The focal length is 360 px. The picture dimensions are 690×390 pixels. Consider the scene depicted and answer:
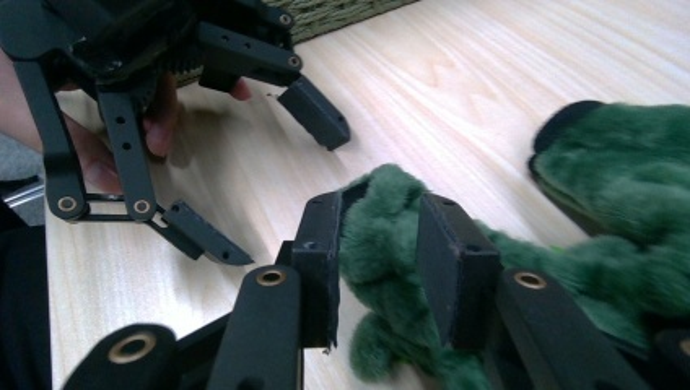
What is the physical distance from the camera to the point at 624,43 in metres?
0.232

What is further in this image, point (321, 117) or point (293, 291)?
point (321, 117)

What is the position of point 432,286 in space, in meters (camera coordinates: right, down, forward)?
(0.021, 0.023, 0.087)

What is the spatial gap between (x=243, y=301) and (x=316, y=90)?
141 mm

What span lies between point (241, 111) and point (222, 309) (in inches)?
5.05

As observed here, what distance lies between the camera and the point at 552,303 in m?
0.060

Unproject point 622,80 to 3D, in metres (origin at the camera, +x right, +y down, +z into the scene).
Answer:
(0.169, -0.070, 0.213)

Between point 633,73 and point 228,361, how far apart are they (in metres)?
0.273

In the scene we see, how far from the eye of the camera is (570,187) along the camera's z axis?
0.143 meters

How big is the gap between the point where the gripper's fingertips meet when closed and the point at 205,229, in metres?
0.072

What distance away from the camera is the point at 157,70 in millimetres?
150

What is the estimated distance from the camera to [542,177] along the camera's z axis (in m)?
0.160

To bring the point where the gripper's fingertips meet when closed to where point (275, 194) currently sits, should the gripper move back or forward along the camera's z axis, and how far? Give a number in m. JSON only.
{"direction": "forward", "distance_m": 0.077}

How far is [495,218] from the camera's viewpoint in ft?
0.555

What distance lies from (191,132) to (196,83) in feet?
0.162

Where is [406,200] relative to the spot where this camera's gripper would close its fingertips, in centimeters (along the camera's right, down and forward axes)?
(1.4, -0.4, 2.0)

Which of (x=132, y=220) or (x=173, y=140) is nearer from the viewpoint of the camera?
(x=132, y=220)

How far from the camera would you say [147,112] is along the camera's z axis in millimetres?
174

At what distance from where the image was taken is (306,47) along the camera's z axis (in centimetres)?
26.1

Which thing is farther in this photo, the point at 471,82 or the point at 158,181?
the point at 471,82

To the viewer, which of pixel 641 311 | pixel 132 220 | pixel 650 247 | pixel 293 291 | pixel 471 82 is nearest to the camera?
pixel 293 291

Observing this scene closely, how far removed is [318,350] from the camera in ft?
0.472

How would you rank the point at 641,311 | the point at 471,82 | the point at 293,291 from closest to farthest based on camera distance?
the point at 293,291, the point at 641,311, the point at 471,82

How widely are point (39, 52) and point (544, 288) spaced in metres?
0.168

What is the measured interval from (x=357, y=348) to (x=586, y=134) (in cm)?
12.4

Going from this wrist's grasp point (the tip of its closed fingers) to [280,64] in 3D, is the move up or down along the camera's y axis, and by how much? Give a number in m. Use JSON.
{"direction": "up", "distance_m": 0.070}

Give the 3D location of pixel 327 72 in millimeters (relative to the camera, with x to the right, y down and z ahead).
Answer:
(-11, -84, 243)
